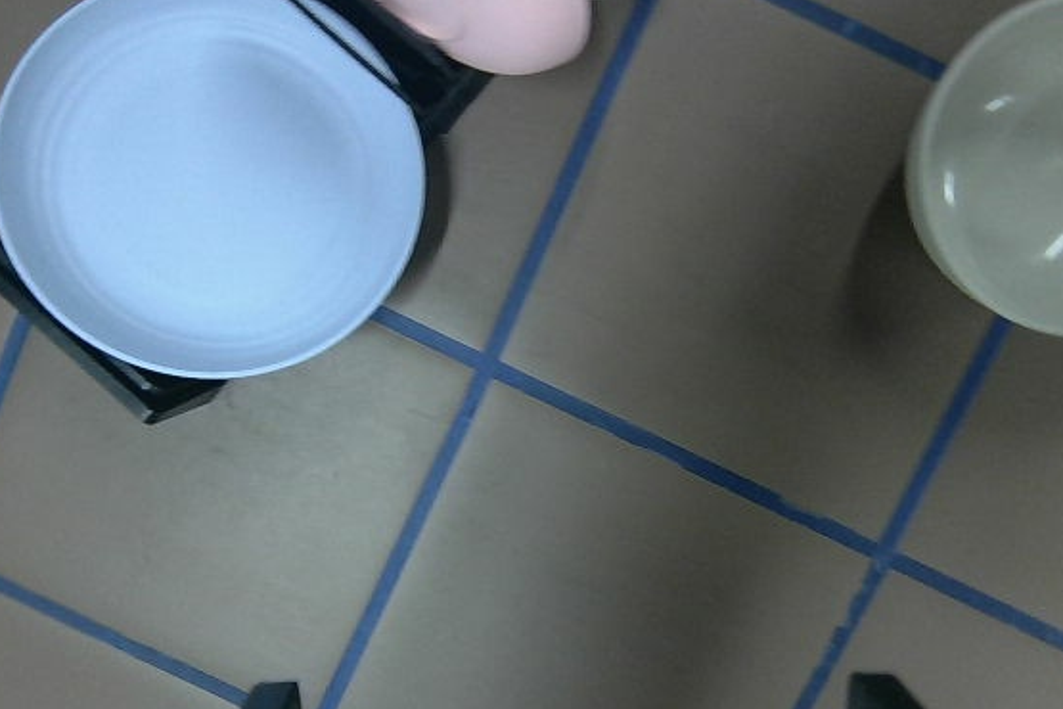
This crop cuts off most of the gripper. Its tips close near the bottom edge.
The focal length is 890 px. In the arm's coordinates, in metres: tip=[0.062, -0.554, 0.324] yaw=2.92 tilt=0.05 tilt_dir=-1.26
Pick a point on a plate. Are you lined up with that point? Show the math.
Plate: at (207, 182)
Spot straight below the gripper: (541, 438)
Error right in the image ≈ -0.170 m
Error up in the image ≈ 0.139 m
Image right, in the arm's axes = (cos(yaw), sin(yaw)) = (cos(2.92), sin(2.92)) = (-0.976, 0.220)
Image up, in the arm's axes = (-sin(yaw), cos(yaw)) = (-0.220, -0.976)
Move = error right × image right + error up × image up = -0.170 × (-0.976, 0.220) + 0.139 × (-0.220, -0.976) = (0.135, -0.173) m
Goal = tip + move = (0.062, -0.554) + (0.135, -0.173) = (0.197, -0.727) m
Length of the move = √(0.135² + (-0.173)²) = 0.219 m
Lined up (within 0.02 m)? 0.219 ≥ 0.02, so no
